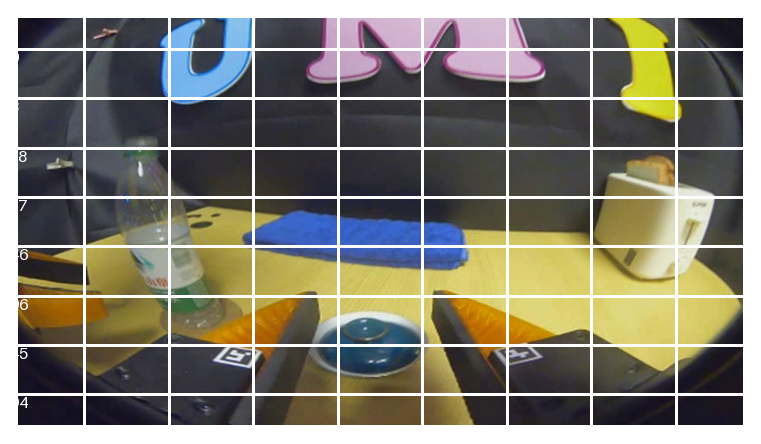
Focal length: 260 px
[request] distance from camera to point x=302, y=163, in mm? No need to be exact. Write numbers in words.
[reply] Four hundred fifty-two millimetres
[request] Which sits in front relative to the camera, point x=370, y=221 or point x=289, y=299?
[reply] Point x=289, y=299
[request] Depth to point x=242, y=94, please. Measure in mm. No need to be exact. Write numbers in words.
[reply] Three hundred eighty-five millimetres
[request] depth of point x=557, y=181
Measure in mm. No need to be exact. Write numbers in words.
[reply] Three hundred sixty-five millimetres
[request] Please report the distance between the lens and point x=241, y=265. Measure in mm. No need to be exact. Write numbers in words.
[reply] Three hundred forty-two millimetres
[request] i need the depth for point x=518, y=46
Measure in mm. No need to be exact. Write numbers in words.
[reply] Two hundred fifty-four millimetres
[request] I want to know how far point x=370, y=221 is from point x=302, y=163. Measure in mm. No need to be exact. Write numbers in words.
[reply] One hundred seventy-five millimetres
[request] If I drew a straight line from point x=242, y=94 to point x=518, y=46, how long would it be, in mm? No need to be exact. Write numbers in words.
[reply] Five hundred twelve millimetres
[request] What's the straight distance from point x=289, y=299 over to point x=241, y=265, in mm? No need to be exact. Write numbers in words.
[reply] Two hundred fifty-nine millimetres
